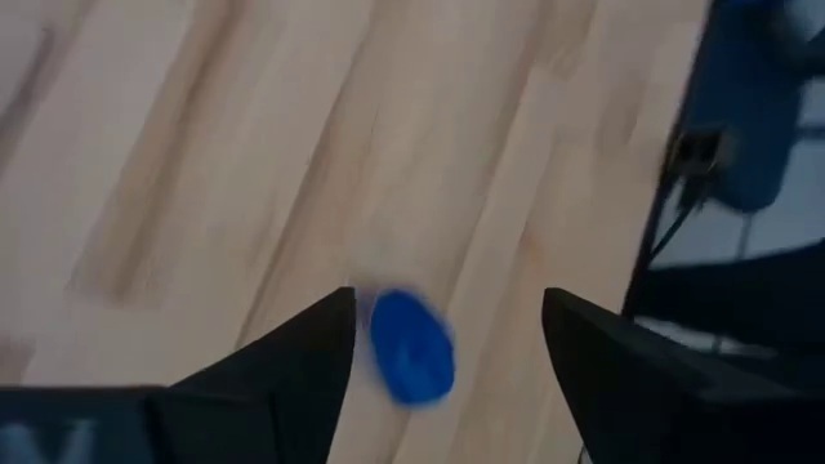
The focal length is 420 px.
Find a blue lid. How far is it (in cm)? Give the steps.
Pixel: (413, 347)
Endpoints: (395, 289), (428, 403)
Span in pixels = sqrt((428 - 395)^2 + (403 - 289)^2) = 119 px
True span ≈ 6.2 cm
Depth = focal length * true span / span in pixels = 420 * 6.2 / 119 = 21.9 cm
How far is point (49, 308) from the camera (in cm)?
21.7
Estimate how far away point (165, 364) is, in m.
0.242
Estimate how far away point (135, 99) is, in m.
0.231
